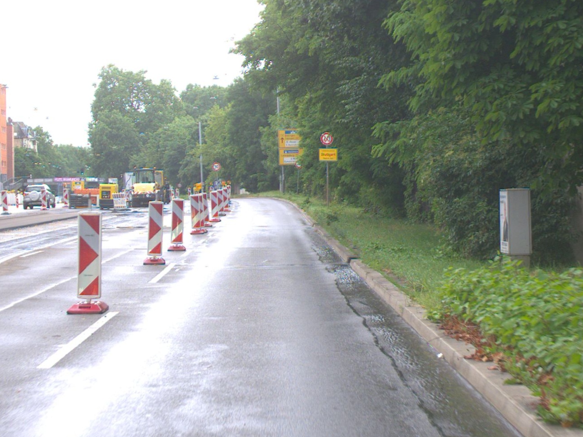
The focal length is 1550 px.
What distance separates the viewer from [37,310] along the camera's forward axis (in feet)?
62.1

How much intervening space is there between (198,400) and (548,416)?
3.02m

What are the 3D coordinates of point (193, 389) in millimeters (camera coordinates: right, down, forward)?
(-747, 1293, 11767)

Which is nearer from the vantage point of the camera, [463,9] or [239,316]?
[239,316]

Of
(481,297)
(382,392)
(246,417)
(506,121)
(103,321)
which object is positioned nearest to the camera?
(246,417)

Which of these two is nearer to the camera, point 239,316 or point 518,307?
point 518,307

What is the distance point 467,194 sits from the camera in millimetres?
28148

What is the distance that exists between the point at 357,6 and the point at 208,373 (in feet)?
64.4

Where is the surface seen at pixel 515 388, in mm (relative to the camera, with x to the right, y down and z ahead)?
(1567, 1182, 10809)

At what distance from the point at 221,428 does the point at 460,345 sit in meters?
4.44

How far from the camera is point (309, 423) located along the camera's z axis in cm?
1013

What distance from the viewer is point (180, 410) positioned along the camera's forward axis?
1066cm

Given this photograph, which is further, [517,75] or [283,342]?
[517,75]

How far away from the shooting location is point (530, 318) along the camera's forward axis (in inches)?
486

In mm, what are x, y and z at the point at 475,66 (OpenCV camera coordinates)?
(2712, -2233, 22765)

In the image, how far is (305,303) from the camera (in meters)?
19.9

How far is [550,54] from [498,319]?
8.26m

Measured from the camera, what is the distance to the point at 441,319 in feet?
53.6

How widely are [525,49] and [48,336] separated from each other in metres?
9.79

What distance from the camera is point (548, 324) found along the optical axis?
11.9m

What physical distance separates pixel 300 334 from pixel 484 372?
165 inches

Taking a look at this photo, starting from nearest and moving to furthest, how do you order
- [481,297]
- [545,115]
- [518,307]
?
1. [518,307]
2. [481,297]
3. [545,115]

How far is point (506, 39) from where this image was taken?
22281 mm
